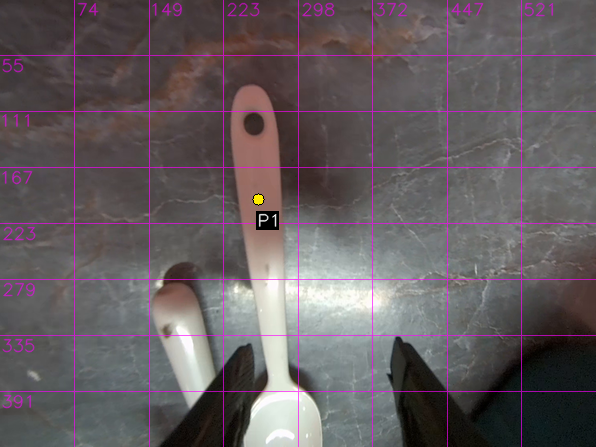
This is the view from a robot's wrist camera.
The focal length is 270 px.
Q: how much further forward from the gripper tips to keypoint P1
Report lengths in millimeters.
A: 19 mm in the pointing direction.
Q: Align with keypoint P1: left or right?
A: For keypoint P1, it's left.
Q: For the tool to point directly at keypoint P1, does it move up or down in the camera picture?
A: Move up in the image.
